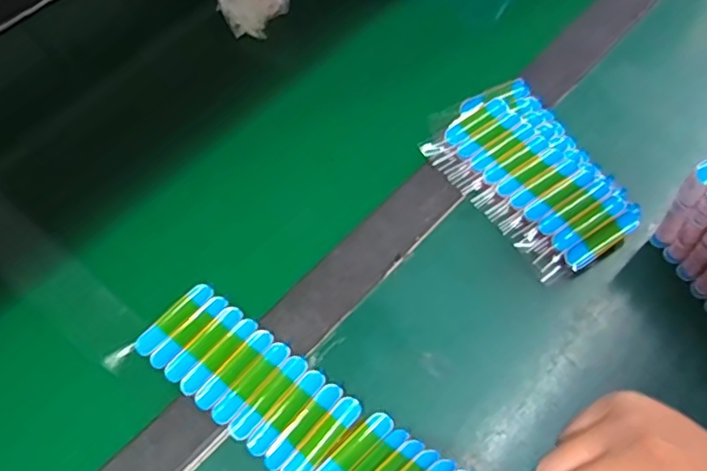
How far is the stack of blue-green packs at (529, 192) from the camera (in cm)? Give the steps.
Opposite edges: (460, 103), (602, 258)
Physical span ≈ 15.9 cm
Span in pixels = sqrt((602 - 460)^2 + (258 - 103)^2) = 210 px
Focal length ≈ 600 px
Depth = focal length * physical span / span in pixels = 600 * 15.9 / 210 = 45.4 cm
